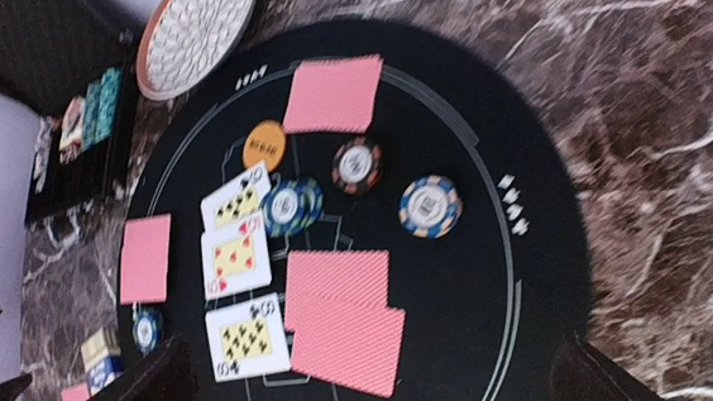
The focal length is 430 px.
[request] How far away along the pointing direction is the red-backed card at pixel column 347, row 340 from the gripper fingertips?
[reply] about 14.5 centimeters
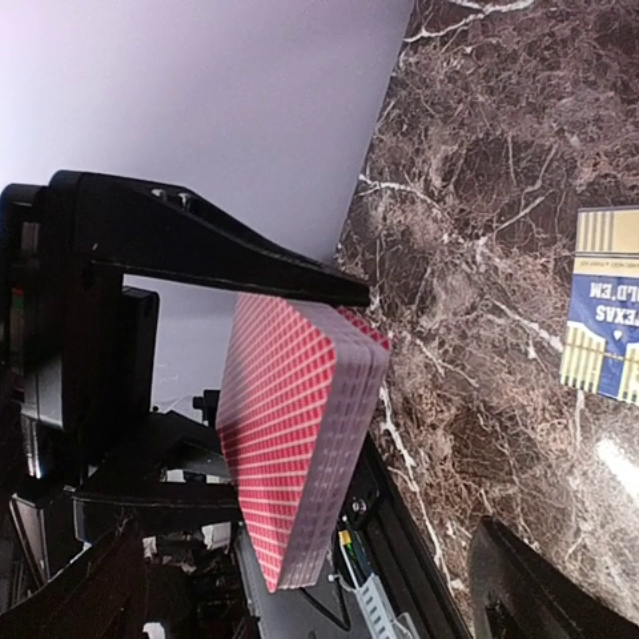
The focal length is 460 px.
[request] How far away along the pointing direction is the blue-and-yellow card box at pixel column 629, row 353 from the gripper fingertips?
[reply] about 8.5 centimeters
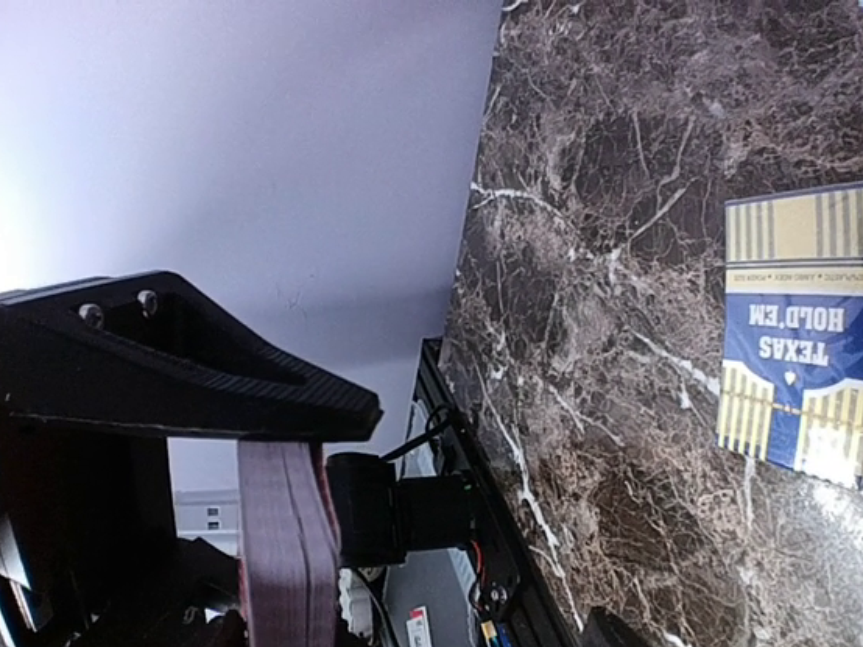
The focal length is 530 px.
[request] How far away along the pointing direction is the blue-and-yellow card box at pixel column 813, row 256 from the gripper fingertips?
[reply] about 7.2 centimeters
